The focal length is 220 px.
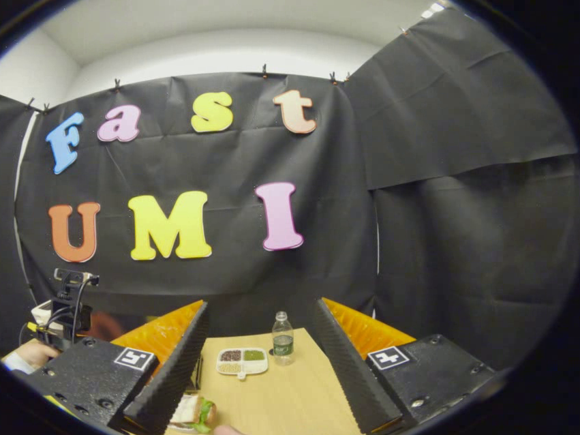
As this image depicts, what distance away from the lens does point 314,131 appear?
99.2 cm

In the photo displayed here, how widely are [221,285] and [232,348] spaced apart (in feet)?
0.987

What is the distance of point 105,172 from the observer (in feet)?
2.303

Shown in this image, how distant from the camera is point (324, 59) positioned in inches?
44.06

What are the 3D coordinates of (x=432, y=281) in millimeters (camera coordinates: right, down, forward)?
(543, 264, 658)

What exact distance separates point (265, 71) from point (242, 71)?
0.431ft

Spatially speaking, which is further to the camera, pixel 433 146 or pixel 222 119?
pixel 222 119

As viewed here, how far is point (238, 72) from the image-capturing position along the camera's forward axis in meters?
0.931

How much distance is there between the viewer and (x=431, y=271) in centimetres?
67.3

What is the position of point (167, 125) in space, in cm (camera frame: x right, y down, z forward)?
(-55.7, -49.7, 82.3)

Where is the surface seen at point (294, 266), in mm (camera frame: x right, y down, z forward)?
(22, 236, 916)

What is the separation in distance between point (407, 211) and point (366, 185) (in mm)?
288

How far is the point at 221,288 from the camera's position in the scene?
824mm

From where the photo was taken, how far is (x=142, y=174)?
2.574 ft

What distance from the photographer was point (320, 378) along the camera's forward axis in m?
0.456

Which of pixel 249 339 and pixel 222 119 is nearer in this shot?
pixel 249 339

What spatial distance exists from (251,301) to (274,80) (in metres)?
1.270

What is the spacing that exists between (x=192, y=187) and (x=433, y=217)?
3.177 feet

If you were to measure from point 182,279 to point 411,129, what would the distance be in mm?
1162

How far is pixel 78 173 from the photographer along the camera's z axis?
618 millimetres

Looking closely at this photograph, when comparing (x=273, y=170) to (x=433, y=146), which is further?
(x=273, y=170)
